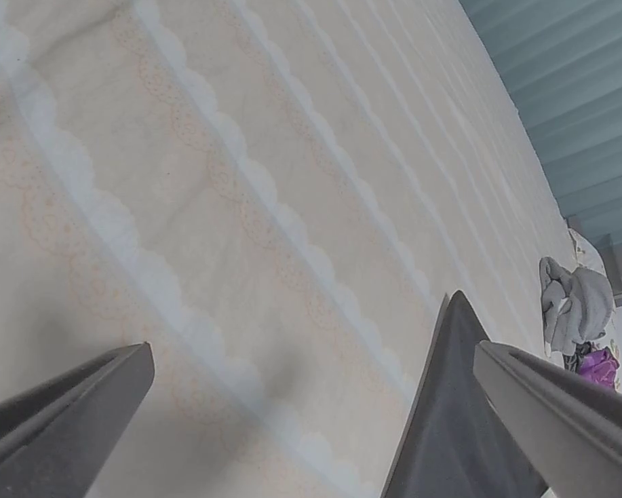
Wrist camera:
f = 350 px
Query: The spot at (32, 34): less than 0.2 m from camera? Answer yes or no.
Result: yes
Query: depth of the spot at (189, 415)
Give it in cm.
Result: The spot at (189, 415) sits about 12.9 cm away.
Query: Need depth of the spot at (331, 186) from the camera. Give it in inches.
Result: Roughly 8.6 in.
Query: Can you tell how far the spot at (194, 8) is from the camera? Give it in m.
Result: Estimated at 0.165 m.
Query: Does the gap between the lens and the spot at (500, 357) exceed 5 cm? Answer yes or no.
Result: yes
